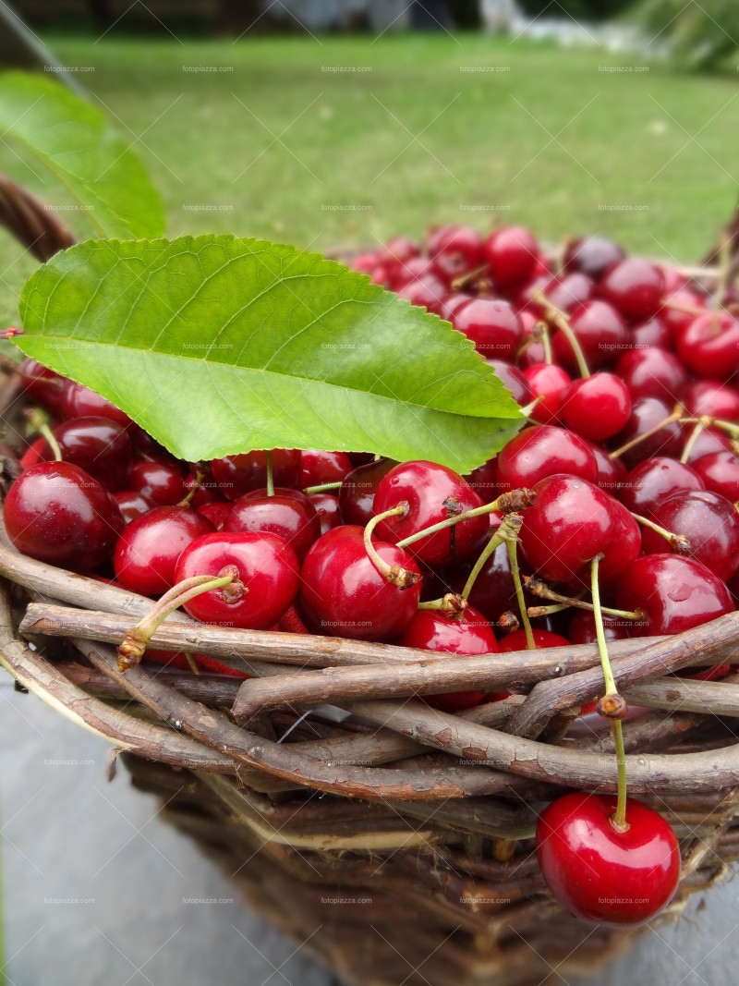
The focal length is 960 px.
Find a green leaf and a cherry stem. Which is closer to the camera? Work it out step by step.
Green leaf: pixel (261, 350), depth: about 18.9 cm
Cherry stem: pixel (614, 694), depth: about 14.4 cm
Compare the depths: 14.4 < 18.9
Closer: cherry stem
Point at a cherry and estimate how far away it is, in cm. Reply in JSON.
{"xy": [607, 858], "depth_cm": 15.6}
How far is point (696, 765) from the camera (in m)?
0.155
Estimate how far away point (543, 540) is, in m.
0.179
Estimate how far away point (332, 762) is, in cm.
15.7
